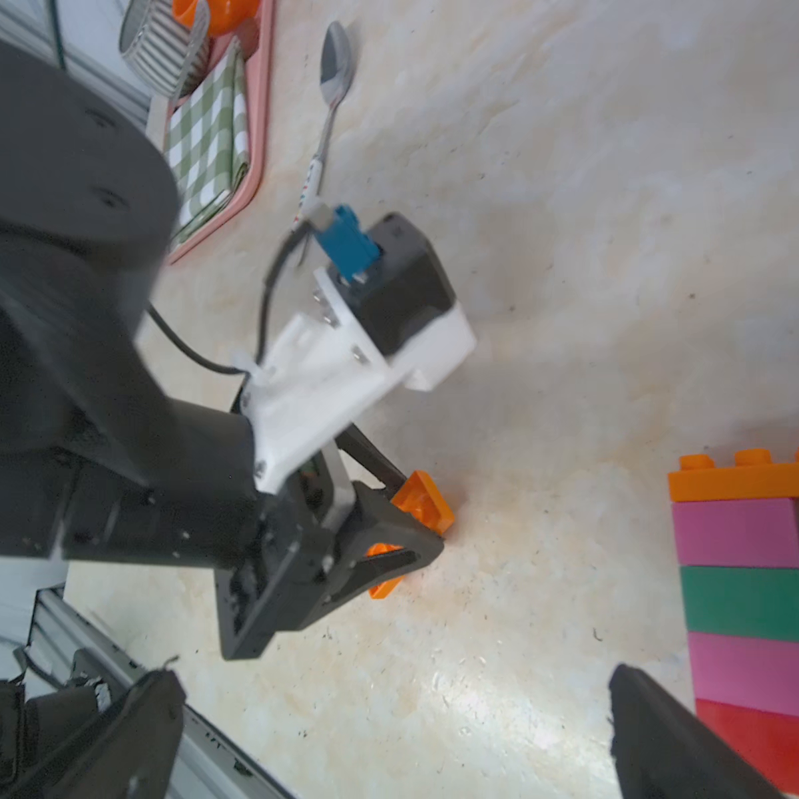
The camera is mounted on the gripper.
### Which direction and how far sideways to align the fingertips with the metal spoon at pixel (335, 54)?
Left by 50 mm

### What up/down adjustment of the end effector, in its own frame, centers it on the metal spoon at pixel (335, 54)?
Up by 173 mm

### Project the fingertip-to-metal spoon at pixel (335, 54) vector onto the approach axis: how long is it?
370 mm

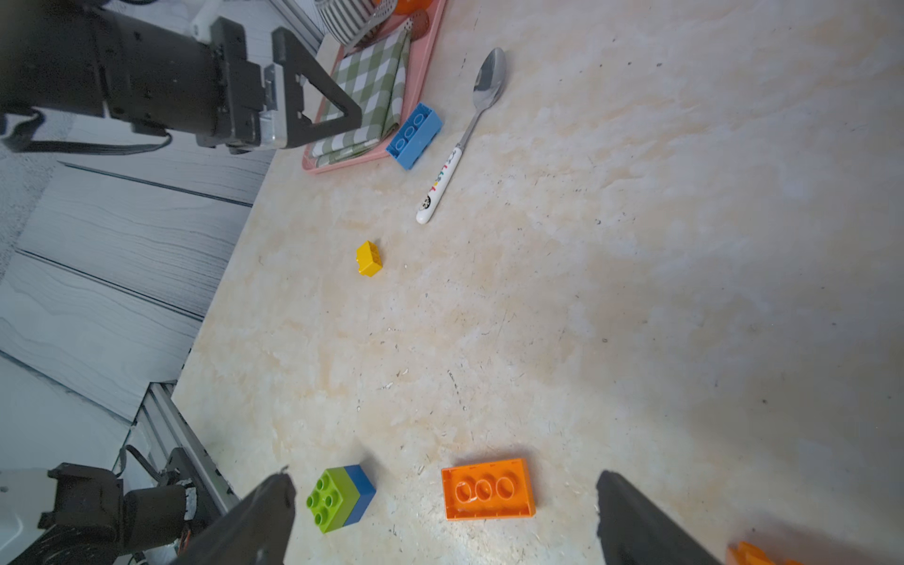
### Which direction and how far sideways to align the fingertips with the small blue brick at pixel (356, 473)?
Left by 80 mm

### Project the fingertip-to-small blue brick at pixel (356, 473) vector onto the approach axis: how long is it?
123 mm

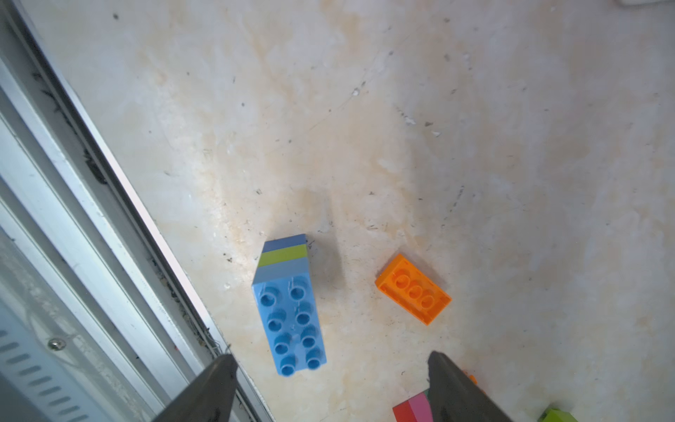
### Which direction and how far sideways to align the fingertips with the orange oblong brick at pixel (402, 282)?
Right by 57 mm

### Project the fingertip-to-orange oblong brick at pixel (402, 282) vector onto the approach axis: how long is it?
96 mm

